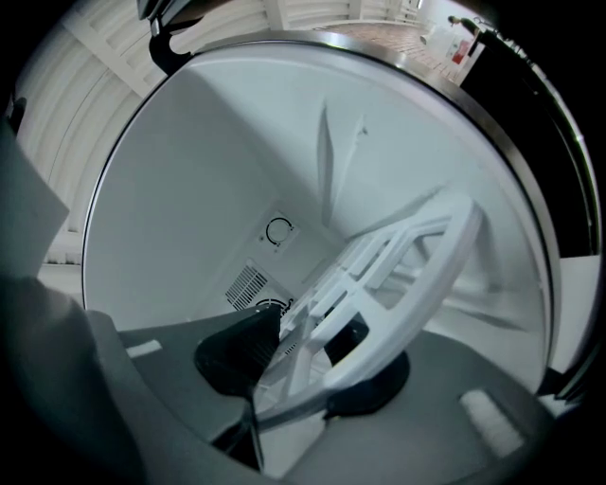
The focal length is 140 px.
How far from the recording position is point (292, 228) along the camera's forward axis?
0.235 m

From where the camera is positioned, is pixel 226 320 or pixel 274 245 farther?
pixel 274 245

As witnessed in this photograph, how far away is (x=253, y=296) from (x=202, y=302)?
126 mm

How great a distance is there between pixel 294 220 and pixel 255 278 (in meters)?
0.121

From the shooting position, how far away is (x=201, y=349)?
0.039 m

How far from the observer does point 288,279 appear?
22.9 cm

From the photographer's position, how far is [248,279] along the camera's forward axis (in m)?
0.238

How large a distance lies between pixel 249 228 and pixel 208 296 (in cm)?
16.4

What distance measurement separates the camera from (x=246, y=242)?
24.3 cm

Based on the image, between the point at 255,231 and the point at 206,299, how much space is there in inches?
6.95

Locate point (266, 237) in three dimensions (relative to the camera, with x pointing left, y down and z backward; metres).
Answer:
(0.064, -0.001, -0.239)

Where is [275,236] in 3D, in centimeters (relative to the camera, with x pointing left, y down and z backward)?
(4.9, -0.3, -23.8)

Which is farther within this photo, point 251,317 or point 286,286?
point 286,286

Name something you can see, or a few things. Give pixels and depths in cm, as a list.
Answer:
- vent (249, 283): 23.8 cm

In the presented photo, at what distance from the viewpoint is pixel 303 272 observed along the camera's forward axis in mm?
227

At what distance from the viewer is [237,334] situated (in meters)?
0.054

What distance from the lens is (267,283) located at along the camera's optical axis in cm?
23.3

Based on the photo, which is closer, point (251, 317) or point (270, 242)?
point (251, 317)
